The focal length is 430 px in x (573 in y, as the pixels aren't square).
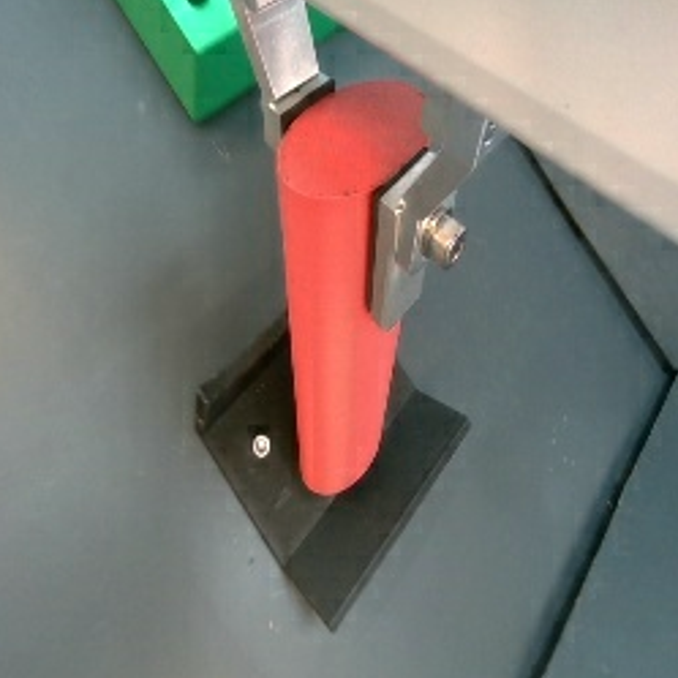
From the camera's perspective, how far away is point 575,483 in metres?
0.318

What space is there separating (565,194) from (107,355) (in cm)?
36.9

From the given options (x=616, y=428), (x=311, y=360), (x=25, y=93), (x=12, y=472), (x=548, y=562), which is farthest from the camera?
(x=616, y=428)

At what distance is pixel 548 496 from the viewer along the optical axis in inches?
12.11

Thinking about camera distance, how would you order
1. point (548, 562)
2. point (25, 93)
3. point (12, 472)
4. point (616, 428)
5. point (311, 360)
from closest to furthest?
point (311, 360) → point (12, 472) → point (25, 93) → point (548, 562) → point (616, 428)

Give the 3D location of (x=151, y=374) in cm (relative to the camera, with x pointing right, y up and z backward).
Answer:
(-10.7, -1.5, -23.9)

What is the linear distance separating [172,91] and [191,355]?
14.1 centimetres

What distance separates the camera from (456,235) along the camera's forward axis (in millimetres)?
109

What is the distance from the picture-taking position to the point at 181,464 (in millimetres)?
233

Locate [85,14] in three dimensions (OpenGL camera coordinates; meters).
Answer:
(-0.169, 0.163, -0.276)

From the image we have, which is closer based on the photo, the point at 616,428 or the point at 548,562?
the point at 548,562

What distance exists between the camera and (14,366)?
21.7 cm

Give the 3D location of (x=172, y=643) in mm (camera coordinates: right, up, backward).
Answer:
(-85, -117, -213)

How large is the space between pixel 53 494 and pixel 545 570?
30.5cm

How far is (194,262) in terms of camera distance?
0.262 metres

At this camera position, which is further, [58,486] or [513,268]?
[513,268]

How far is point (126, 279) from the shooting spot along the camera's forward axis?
24.6 cm

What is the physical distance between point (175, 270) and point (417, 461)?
0.169m

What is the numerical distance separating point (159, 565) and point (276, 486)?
0.068 m

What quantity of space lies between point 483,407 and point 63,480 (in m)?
0.263

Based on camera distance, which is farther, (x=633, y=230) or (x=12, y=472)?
(x=633, y=230)

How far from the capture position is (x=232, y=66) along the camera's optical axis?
0.899 ft

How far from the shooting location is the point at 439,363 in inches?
11.95
